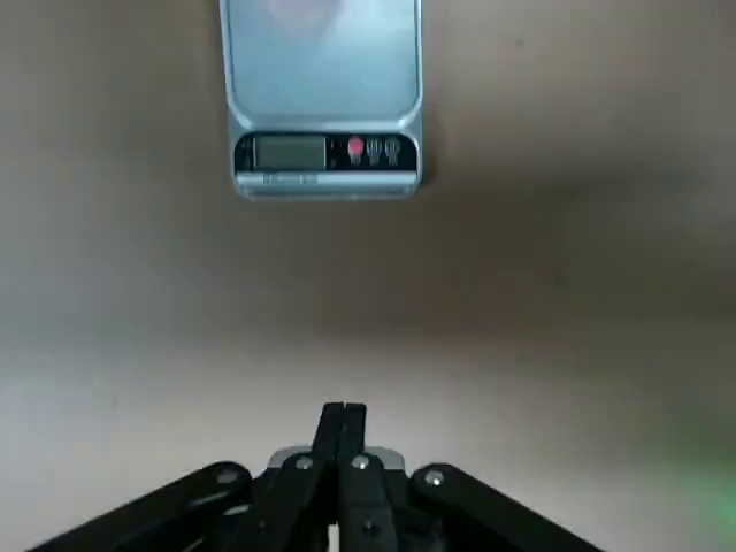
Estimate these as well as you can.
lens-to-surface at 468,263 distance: 15.3 in
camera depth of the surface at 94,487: 14.8 in
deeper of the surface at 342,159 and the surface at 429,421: the surface at 429,421
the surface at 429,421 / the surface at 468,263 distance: 5.8 in
